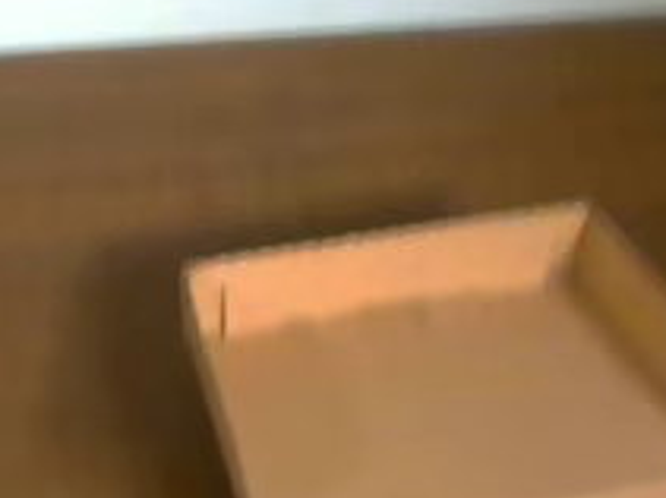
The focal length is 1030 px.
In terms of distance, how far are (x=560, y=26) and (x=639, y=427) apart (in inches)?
13.77

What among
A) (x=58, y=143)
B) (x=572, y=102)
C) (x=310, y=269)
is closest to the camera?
(x=310, y=269)

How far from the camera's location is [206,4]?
2.158 ft

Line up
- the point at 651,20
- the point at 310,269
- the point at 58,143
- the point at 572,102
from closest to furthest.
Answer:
the point at 310,269
the point at 58,143
the point at 572,102
the point at 651,20

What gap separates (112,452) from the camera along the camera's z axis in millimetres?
506

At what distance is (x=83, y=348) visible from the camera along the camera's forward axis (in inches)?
21.10

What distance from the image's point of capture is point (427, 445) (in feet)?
1.457

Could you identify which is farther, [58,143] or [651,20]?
[651,20]

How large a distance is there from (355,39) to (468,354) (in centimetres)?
28.2

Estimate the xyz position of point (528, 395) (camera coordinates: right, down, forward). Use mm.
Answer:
(83, 65, 471)

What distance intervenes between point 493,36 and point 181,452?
0.363m

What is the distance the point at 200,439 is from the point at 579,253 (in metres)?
0.207

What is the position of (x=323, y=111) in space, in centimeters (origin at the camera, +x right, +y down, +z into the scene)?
(-0.8, -8.5, 65.6)

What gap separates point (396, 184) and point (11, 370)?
25.3 centimetres

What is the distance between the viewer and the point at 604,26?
2.411ft

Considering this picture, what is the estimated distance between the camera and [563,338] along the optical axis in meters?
0.503

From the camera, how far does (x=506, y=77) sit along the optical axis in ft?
2.282

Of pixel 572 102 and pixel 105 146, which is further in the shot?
pixel 572 102

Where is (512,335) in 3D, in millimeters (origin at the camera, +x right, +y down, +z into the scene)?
(81, 41, 503)

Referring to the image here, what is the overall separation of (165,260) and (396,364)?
16.1 cm

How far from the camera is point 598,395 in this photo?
1.552 feet

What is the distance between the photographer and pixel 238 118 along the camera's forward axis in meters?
0.643
